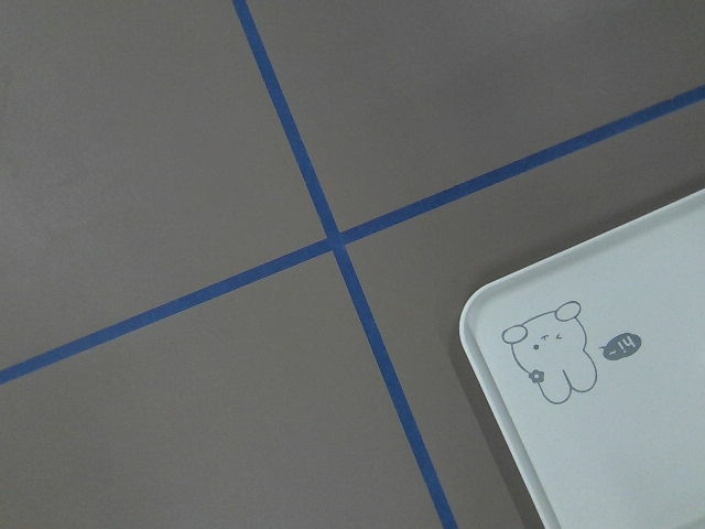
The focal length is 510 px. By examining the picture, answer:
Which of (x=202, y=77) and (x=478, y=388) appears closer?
(x=478, y=388)

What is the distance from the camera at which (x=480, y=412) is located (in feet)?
1.211

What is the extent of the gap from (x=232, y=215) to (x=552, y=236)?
237 mm

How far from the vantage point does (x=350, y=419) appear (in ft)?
1.225

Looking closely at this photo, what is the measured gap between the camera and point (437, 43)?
38.7 cm

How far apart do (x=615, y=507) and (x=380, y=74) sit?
0.356 m

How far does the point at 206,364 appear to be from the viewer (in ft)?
1.252

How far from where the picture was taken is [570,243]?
1.224ft

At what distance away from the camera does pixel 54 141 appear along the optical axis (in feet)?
1.308

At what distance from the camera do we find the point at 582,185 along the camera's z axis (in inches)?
14.76

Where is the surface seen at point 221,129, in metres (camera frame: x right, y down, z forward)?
(-0.100, -0.106, 0.392)

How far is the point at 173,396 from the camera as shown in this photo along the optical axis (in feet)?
1.251

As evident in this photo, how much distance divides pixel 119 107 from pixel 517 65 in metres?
0.306

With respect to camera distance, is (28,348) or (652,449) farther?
(28,348)

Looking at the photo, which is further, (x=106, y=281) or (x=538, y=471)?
(x=106, y=281)

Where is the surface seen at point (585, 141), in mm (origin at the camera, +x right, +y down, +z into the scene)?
(171, -93, 377)

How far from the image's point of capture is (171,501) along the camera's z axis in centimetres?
37.6

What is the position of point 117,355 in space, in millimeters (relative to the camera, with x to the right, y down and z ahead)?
(-177, 66, 386)

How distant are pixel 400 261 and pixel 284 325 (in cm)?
9.8

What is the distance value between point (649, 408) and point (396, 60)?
12.32 inches

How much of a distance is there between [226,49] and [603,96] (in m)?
0.287
